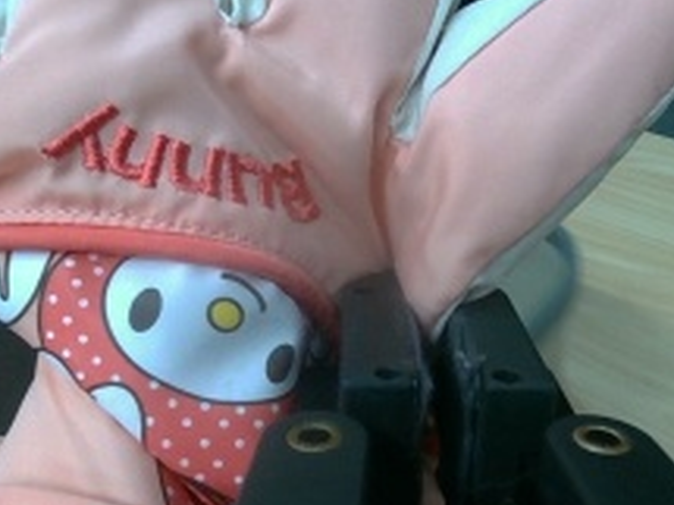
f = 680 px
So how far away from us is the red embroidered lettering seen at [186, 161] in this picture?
9.3 cm
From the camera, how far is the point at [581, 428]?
7.3 cm
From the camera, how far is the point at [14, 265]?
8.2 cm
